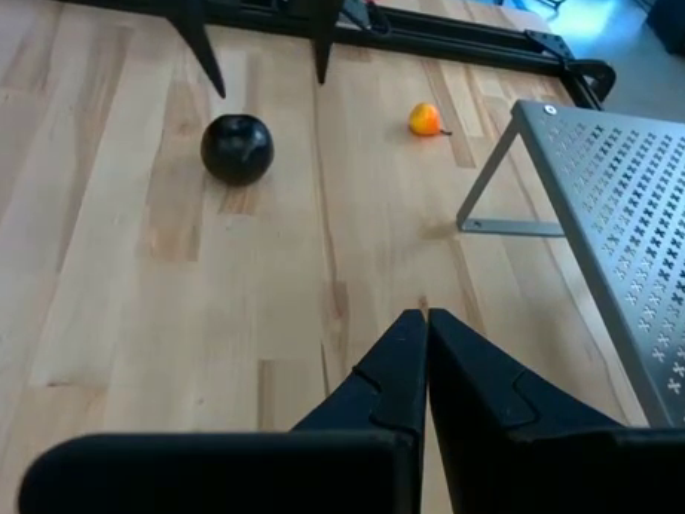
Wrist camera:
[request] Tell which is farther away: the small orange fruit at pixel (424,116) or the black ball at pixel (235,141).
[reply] small orange fruit
